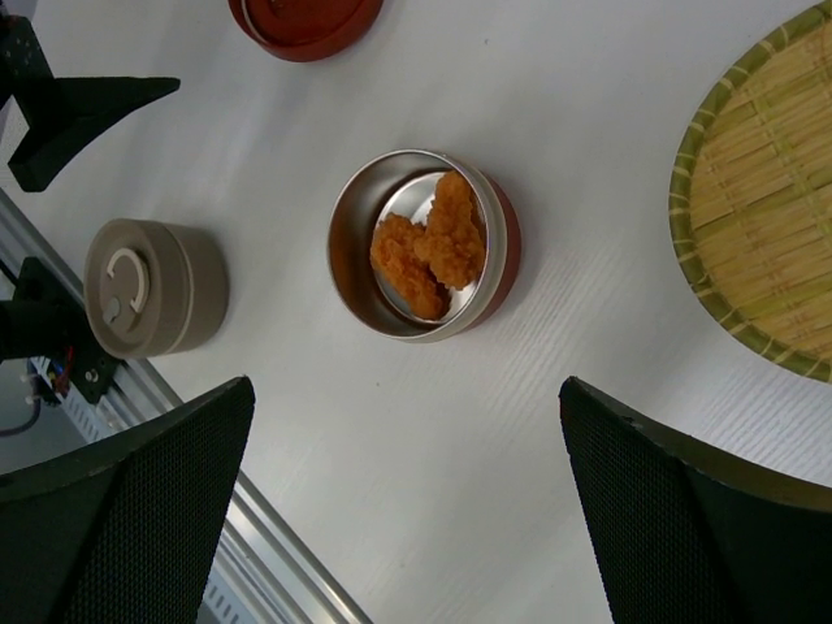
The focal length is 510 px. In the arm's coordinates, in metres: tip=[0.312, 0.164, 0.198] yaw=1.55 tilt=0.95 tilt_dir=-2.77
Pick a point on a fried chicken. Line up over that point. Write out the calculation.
Fried chicken: at (423, 247)
Where the gripper would land: (546, 345)
Gap right in the picture: about -0.060 m
Gap up in the picture: about 0.057 m
Picture right, in the arm's axes = (cos(yaw), sin(yaw)) = (cos(1.55), sin(1.55)) = (0.021, 1.000)
Picture up, in the arm's axes = (-sin(yaw), cos(yaw)) = (-1.000, 0.021)
Move = gap right * picture right + gap up * picture up = -0.060 * (0.021, 1.000) + 0.057 * (-1.000, 0.021) = (-0.058, -0.059) m
Target = tip + move = (0.312, 0.164) + (-0.058, -0.059) = (0.254, 0.105) m
Length of the move = sqrt((-0.058)^2 + (-0.059)^2) = 0.083 m
Lined up to begin with (within 0.02 m)? 0.083 >= 0.02, so no
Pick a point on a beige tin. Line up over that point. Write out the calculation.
Beige tin: at (154, 289)
Where the gripper would land: (546, 345)
Gap right in the picture: about -0.294 m
Gap up in the picture: about 0.034 m
Picture right, in the arm's axes = (cos(yaw), sin(yaw)) = (cos(1.55), sin(1.55)) = (0.021, 1.000)
Picture up, in the arm's axes = (-sin(yaw), cos(yaw)) = (-1.000, 0.021)
Move = gap right * picture right + gap up * picture up = -0.294 * (0.021, 1.000) + 0.034 * (-1.000, 0.021) = (-0.040, -0.293) m
Target = tip + move = (0.312, 0.164) + (-0.040, -0.293) = (0.272, -0.129) m
Length of the move = sqrt((-0.040)^2 + (-0.293)^2) = 0.296 m
Lined up to begin with (within 0.02 m)? 0.296 >= 0.02, so no
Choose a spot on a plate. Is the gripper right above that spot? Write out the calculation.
Plate: at (768, 195)
Where the gripper would land: (546, 345)
Gap right in the picture: about 0.111 m
Gap up in the picture: about 0.078 m
Picture right, in the arm's axes = (cos(yaw), sin(yaw)) = (cos(1.55), sin(1.55)) = (0.021, 1.000)
Picture up, in the arm's axes = (-sin(yaw), cos(yaw)) = (-1.000, 0.021)
Move = gap right * picture right + gap up * picture up = 0.111 * (0.021, 1.000) + 0.078 * (-1.000, 0.021) = (-0.076, 0.113) m
Target = tip + move = (0.312, 0.164) + (-0.076, 0.113) = (0.236, 0.277) m
Length of the move = sqrt((-0.076)^2 + 0.113^2) = 0.136 m
Lined up (within 0.02 m)? 0.136 >= 0.02, so no
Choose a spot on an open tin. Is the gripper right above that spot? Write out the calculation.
Open tin: at (350, 247)
Where the gripper would land: (546, 345)
Gap right in the picture: about -0.120 m
Gap up in the picture: about 0.061 m
Picture right, in the arm's axes = (cos(yaw), sin(yaw)) = (cos(1.55), sin(1.55)) = (0.021, 1.000)
Picture up, in the arm's axes = (-sin(yaw), cos(yaw)) = (-1.000, 0.021)
Move = gap right * picture right + gap up * picture up = -0.120 * (0.021, 1.000) + 0.061 * (-1.000, 0.021) = (-0.064, -0.119) m
Target = tip + move = (0.312, 0.164) + (-0.064, -0.119) = (0.248, 0.045) m
Length of the move = sqrt((-0.064)^2 + (-0.119)^2) = 0.135 m
Lined up (within 0.02 m)? 0.135 >= 0.02, so no
